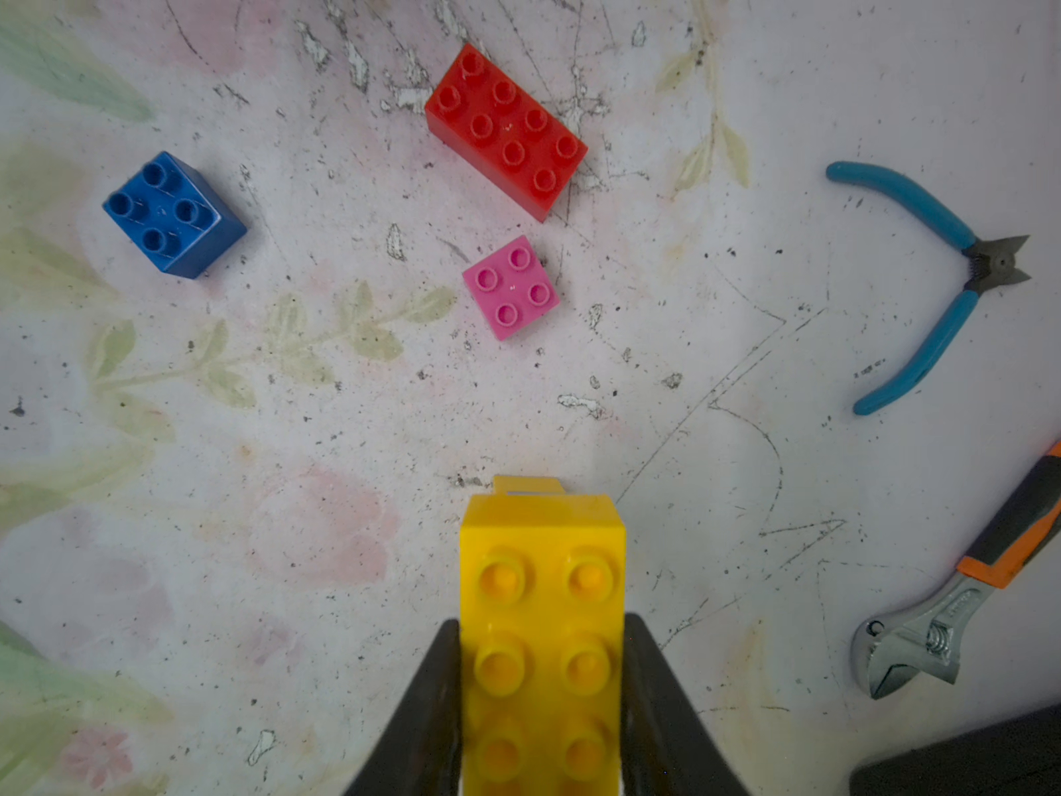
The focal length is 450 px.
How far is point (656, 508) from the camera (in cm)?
22.8
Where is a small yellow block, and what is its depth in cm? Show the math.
Pixel: (542, 540)
Edge pixels: (461, 635), (622, 637)
Size in pixels = sqrt((622 - 461)**2 + (637 - 635)**2) = 161 px
Actual size ~ 3.1 cm
Distance = focal length * actual size / size in pixels = 450 * 3.1 / 161 = 8.7 cm
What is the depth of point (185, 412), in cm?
19.8
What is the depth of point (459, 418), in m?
0.213
